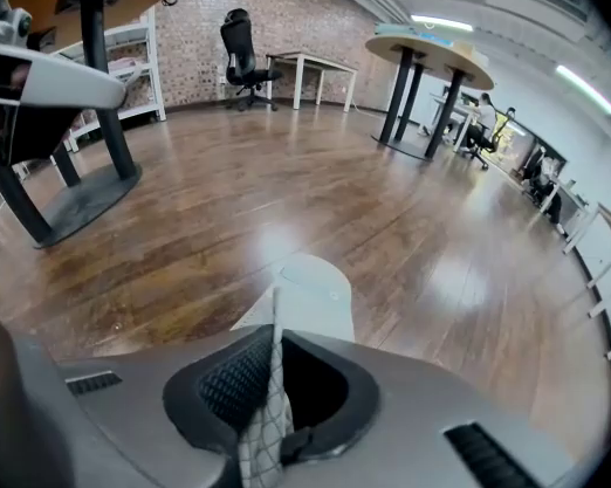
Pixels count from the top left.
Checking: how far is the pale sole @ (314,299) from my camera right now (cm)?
About 16.0 cm from the camera.
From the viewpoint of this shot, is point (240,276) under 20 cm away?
no
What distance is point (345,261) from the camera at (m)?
Point (345,261) sits about 0.376 m away.
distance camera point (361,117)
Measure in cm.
Roughly 234.1 cm.
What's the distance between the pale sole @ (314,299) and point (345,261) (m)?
They're about 0.230 m apart.
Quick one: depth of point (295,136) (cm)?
It's roughly 99.6 cm from the lens.
